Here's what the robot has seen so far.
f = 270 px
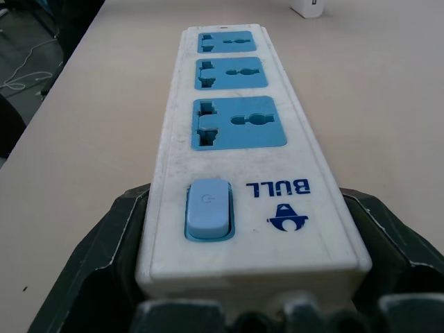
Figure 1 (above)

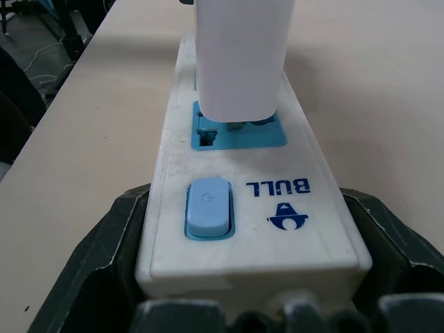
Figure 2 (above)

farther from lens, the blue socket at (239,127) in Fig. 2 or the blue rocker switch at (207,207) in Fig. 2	The blue socket.
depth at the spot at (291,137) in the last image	3.7 inches.
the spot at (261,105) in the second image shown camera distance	3.1 inches.
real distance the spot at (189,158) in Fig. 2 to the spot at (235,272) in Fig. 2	1.6 inches.
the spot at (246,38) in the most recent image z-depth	2.5 inches.
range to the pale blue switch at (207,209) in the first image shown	2.7 inches.
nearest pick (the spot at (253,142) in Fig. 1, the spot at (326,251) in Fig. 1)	The spot at (326,251) in Fig. 1.
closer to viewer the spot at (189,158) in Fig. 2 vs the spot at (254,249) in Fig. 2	The spot at (254,249) in Fig. 2.
